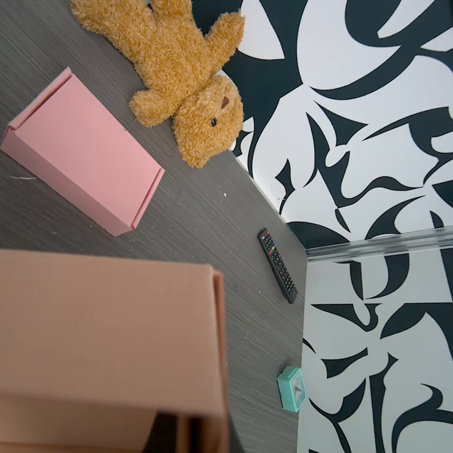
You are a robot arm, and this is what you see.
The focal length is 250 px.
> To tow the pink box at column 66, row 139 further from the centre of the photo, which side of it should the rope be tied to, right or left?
left
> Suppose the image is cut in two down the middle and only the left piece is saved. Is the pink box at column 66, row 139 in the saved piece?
yes
